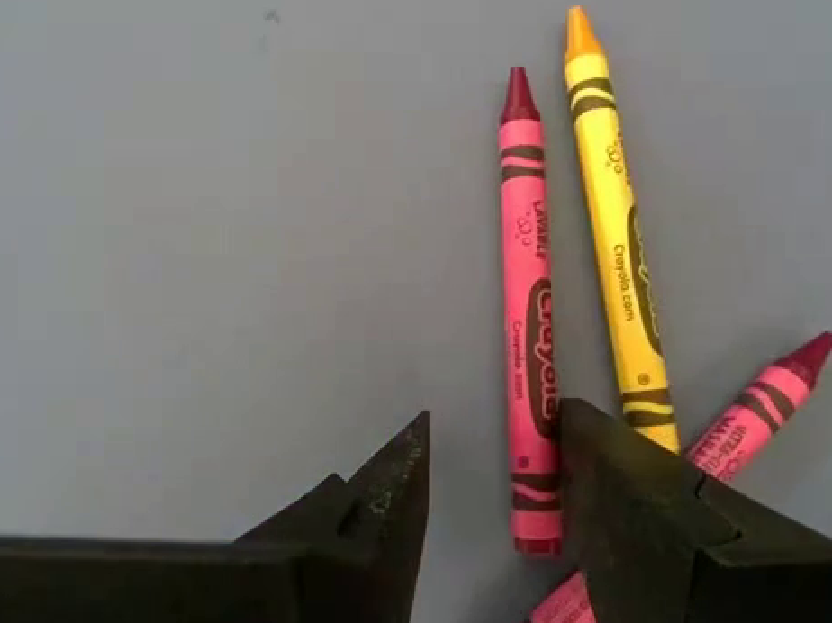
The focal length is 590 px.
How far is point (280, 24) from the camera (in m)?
0.119
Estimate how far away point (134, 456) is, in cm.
10.6
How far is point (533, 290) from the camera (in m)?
0.105
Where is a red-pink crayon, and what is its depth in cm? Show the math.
Location: (524, 319)
Endpoints: (521, 69), (536, 555)
Size in the image = sqrt((536 - 521)^2 + (555 - 69)^2) = 486 px
True size: about 9.0 cm
Distance = focal length * true size / size in the image = 590 * 9.0 / 486 = 10.9 cm
